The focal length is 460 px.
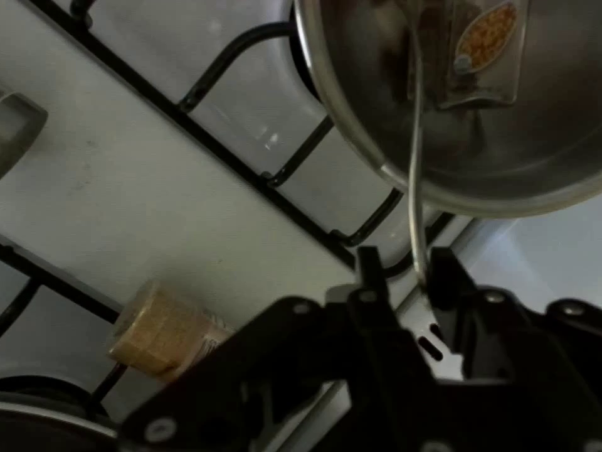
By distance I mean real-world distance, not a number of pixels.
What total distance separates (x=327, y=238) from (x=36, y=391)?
0.188m

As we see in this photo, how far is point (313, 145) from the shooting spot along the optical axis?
238 mm

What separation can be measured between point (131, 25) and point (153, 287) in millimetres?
130

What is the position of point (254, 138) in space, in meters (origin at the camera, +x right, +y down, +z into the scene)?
(-0.026, -0.049, 0.260)

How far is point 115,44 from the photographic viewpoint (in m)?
0.229

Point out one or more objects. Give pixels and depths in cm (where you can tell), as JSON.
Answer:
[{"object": "silver bowl", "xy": [593, 119], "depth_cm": 20.5}, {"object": "silver spoon", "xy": [416, 145]}, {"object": "rectangular container", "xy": [483, 46], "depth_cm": 19.9}]

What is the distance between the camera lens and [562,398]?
0.079m

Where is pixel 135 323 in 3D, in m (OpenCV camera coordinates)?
(-0.079, 0.047, 0.223)

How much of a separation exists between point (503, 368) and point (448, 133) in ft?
0.485

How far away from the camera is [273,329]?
111mm

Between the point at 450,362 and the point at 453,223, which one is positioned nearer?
the point at 450,362

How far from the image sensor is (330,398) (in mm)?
311

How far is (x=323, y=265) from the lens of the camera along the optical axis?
291mm

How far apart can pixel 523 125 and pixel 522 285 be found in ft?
0.339

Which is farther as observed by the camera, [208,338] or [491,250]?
[491,250]

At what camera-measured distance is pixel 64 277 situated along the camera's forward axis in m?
0.252

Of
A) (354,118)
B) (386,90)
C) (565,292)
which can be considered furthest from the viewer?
(565,292)

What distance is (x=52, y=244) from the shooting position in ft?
0.805
